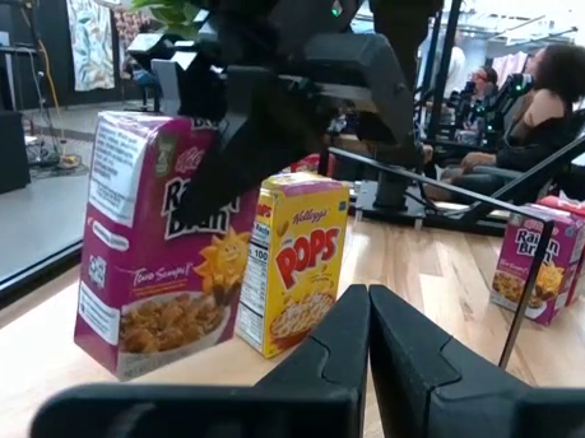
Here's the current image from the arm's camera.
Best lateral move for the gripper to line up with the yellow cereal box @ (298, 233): left.
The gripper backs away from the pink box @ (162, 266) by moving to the right.
